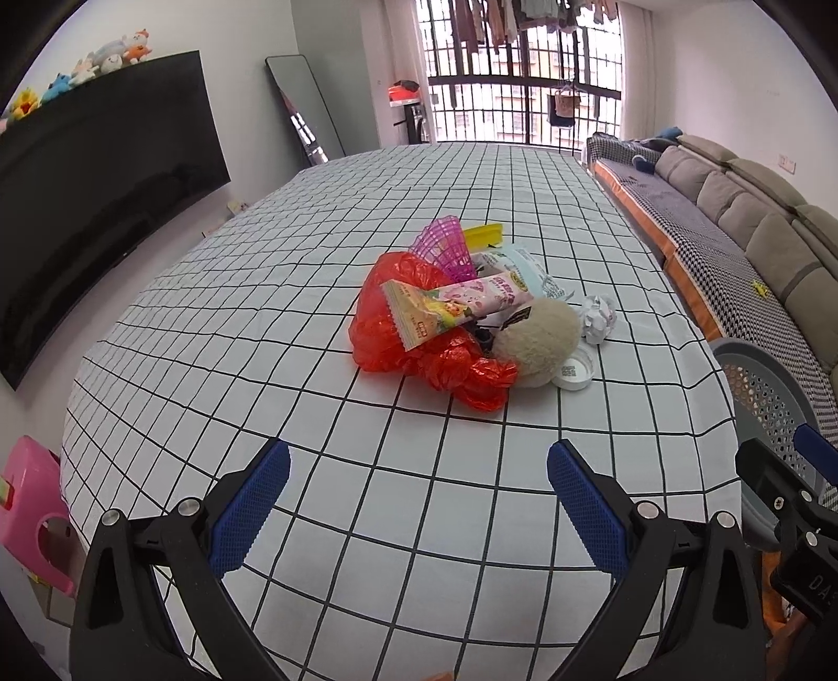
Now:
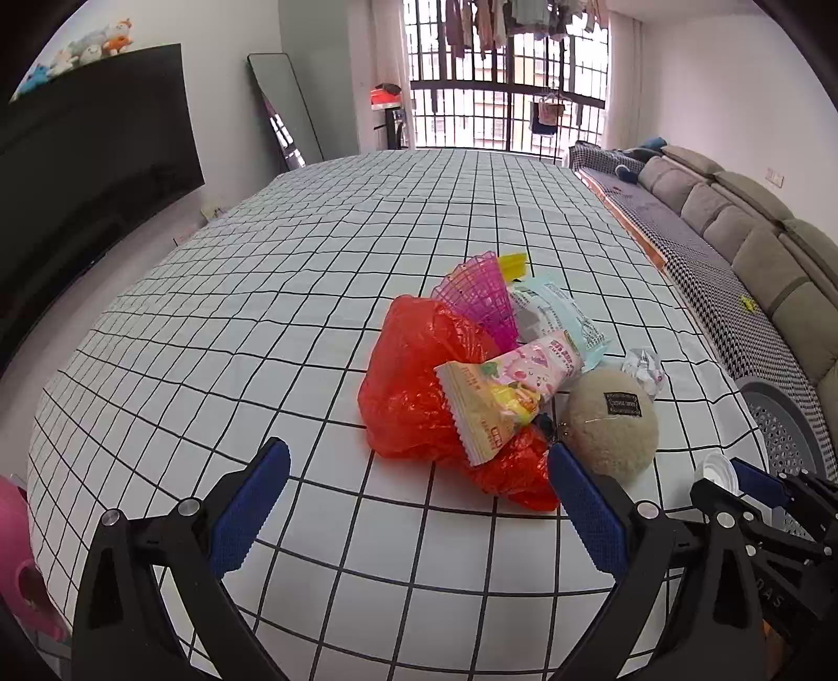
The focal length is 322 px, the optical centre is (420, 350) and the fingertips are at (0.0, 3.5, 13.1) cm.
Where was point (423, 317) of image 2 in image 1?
[393, 261]
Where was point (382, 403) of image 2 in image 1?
[362, 324]
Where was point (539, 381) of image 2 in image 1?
[470, 299]
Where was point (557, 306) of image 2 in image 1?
[521, 264]
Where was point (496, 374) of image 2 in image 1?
[436, 296]
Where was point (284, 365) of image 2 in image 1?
[297, 315]
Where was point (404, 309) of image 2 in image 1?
[382, 259]
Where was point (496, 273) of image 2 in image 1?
[456, 233]
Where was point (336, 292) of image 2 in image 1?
[344, 262]
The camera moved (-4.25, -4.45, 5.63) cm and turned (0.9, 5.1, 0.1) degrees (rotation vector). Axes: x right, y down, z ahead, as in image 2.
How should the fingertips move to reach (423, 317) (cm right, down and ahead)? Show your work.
Same point in image 1: (393, 261)
Lens distortion: small
With the camera's turn undone = (393, 261) rotated by (-0.9, -5.1, -0.1) degrees = (364, 266)
Shift in x = 364 − 423 = -59 px
Pixels from centre = 364 − 420 = -56 px
Depth = (focal length × move right − pixels from centre × move ahead) ÷ shift = (322 × (-4.25) − (-56) × 5.63) ÷ (-59) = (-1368.5 − (-315.28)) ÷ (-59) = -1053.22 ÷ (-59) = 17.9 cm
Right of the camera = (x − centre x) × depth ÷ focal length = (423 − 420) × 17.9 ÷ 322 = 0.2 cm
Down from the camera = (y − centre y) × depth ÷ focal length = (317 − 350) × 17.9 ÷ 322 = -1.8 cm
Offset = (right, down, depth) − fingertips = (0.2, -1.8, 17.9) − (0.0, 3.5, 13.1) = (0.2, -5.3, 4.8) cm
Between the fingers? no
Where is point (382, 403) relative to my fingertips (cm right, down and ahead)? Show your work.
Same point in image 1: (362, 324)
Lens distortion: small
With the camera's turn undone = (362, 324) rotated by (-0.9, -5.1, -0.1) degrees = (332, 329)
Shift in y = 329 − 403 = -74 px
Pixels from centre = 329 − 350 = -21 px
Depth = (focal length × move down − pixels from centre × move ahead) ÷ shift = (322 × (-4.45) − (-21) × 5.63) ÷ (-74) = (-1432.9 − (-118.23)) ÷ (-74) = -1314.67 ÷ (-74) = 17.8 cm
Right of the camera = (x − centre x) × depth ÷ focal length = (382 − 420) × 17.8 ÷ 322 = -2.1 cm
Down from the camera = (y − centre y) × depth ÷ focal length = (403 − 350) × 17.8 ÷ 322 = 2.9 cm
Offset = (right, down, depth) − fingertips = (-2.1, 2.9, 17.8) − (0.0, 3.5, 13.1) = (-2.1, -0.6, 4.7) cm
Between the fingers? no
